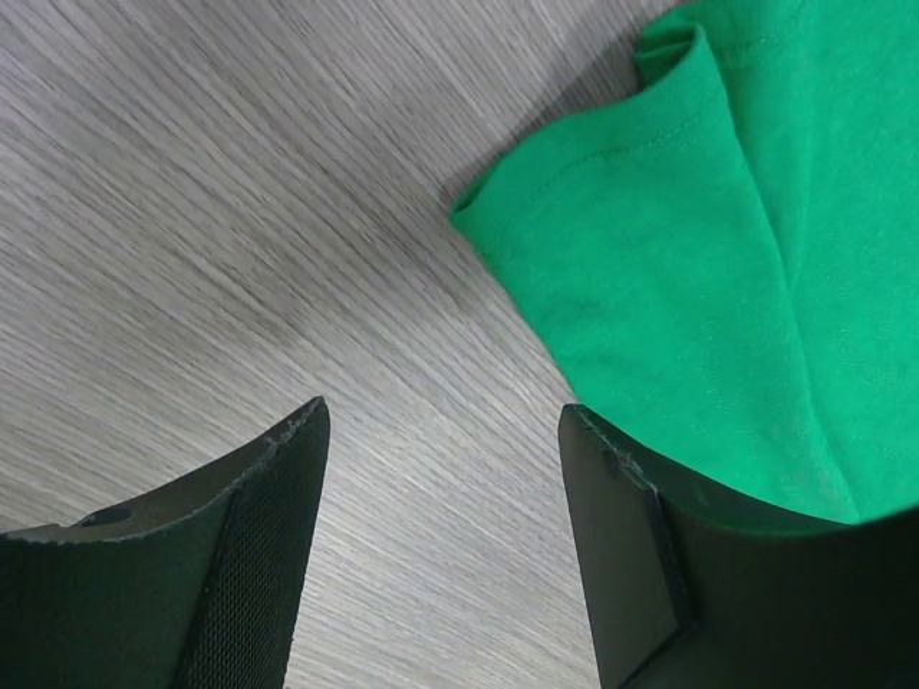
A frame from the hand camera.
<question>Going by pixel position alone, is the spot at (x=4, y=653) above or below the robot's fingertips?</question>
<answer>Below</answer>
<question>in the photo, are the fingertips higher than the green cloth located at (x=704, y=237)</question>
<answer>Nope</answer>
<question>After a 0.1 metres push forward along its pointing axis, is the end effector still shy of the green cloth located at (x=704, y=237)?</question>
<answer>Nope</answer>
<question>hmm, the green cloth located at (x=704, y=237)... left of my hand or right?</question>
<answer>Right</answer>
